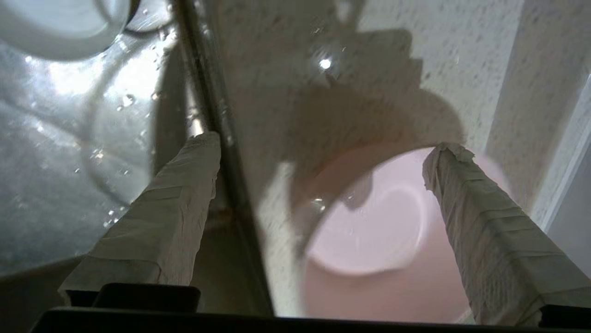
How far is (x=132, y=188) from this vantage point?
0.34 metres

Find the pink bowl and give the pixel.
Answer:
(369, 231)

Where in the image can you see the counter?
(392, 41)
